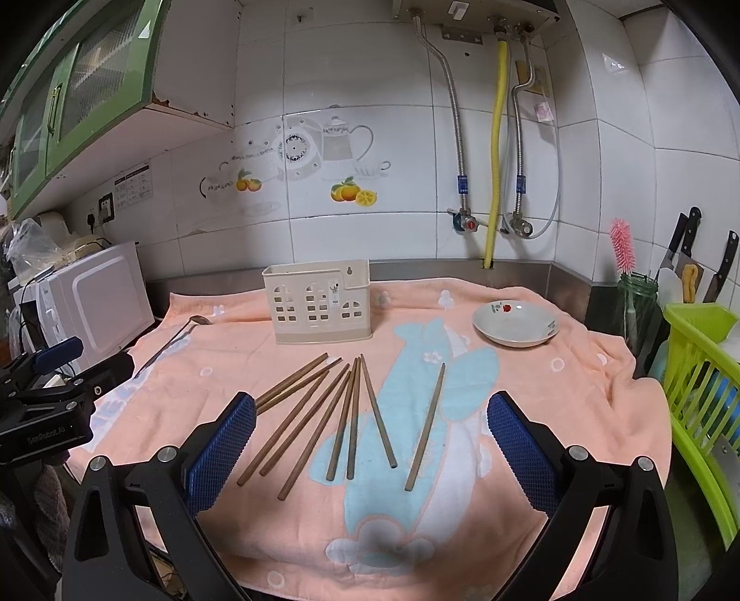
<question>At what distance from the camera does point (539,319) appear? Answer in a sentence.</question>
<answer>Measured from the camera, point (539,319) is 52 cm away.</answer>
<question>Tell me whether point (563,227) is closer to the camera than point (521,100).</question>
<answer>No.</answer>
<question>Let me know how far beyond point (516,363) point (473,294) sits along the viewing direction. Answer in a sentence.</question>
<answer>With point (516,363) set to zero depth, point (473,294) sits at 18 cm.</answer>
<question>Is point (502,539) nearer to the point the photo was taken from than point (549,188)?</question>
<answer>Yes.</answer>
